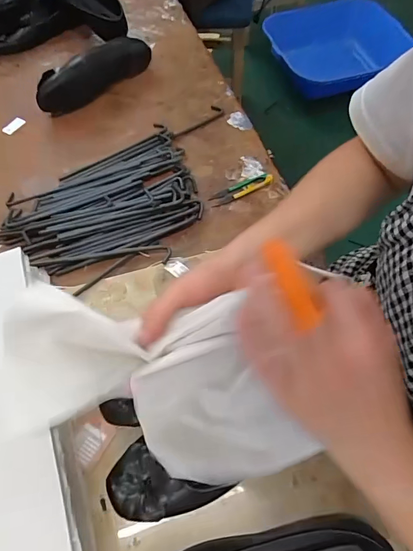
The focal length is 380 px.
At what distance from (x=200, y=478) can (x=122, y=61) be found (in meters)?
0.679

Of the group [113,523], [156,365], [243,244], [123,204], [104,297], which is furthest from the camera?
[123,204]

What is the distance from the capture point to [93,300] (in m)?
0.490

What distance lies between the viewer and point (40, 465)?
38.1 cm

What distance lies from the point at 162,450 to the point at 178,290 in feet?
0.405

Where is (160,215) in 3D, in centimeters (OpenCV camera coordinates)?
(-6.6, -8.7, 54.3)

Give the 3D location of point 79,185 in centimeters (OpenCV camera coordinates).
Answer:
(-19.7, -14.0, 58.6)

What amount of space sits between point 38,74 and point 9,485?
28.27 inches

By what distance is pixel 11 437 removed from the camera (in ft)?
1.237

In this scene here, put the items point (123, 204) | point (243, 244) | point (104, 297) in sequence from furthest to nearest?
point (123, 204) → point (104, 297) → point (243, 244)

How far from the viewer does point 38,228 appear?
21.51 inches

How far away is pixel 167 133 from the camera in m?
0.651

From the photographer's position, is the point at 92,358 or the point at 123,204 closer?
the point at 92,358

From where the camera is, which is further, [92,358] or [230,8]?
[230,8]

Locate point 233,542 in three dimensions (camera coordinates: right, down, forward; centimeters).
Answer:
(2.5, 25.2, 37.7)

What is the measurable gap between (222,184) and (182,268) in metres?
0.160

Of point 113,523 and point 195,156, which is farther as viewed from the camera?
point 195,156

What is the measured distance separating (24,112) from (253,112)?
1.165 meters

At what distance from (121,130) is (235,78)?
1098mm

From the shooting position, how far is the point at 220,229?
0.552m

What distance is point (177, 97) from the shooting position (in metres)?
0.707

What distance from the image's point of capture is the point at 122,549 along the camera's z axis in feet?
1.245

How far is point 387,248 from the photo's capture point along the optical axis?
33.9cm
